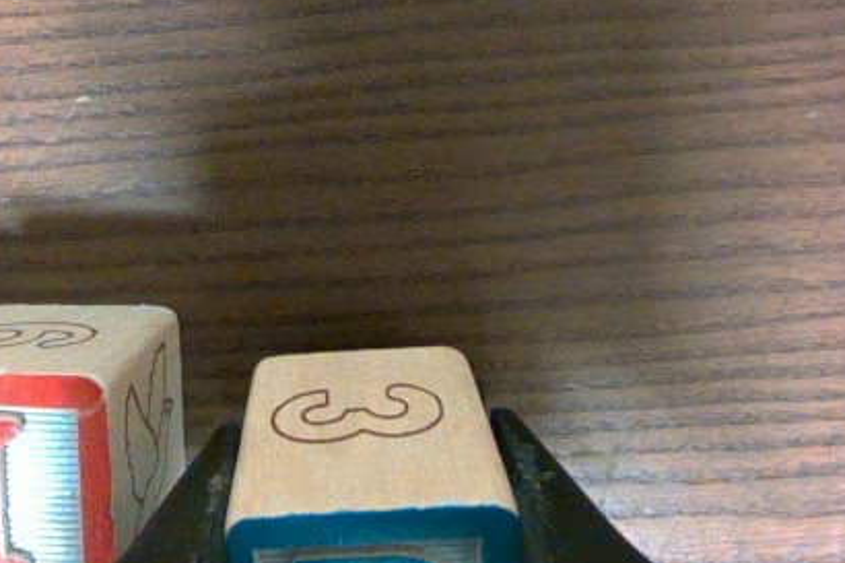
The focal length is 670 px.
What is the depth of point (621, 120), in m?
0.098
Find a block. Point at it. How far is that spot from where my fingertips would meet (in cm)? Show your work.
Where the fingertips would meet: at (350, 482), depth ≈ 9.5 cm
Block: at (374, 514), depth ≈ 6.7 cm
Ahead = object depth - fingertip depth = 6.7 - 9.5 = -2.8 cm
Right of the fingertips ≈ 0.2 cm
Down from the fingertips ≈ -0.7 cm
Total distance = √(ahead² + right² + down²) = √((-2.8)² + 0.2² + (-0.7)²) = 2.9 cm
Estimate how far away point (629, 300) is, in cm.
10.2
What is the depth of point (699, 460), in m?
0.105
